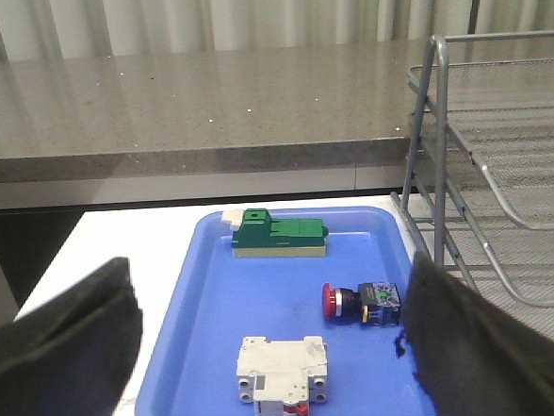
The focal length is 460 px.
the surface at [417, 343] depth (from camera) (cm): 10
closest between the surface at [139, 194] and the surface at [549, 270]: surface at [549, 270]
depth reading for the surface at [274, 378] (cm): 39
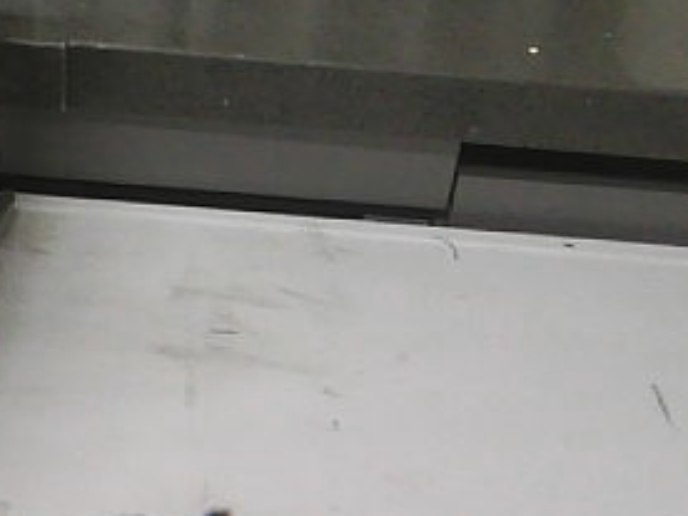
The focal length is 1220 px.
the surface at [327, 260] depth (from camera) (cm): 68
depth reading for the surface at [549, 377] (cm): 61
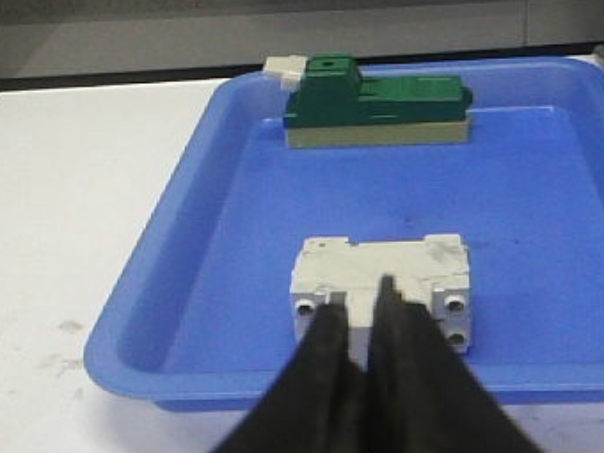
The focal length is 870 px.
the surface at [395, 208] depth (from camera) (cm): 49
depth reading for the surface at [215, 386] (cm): 34
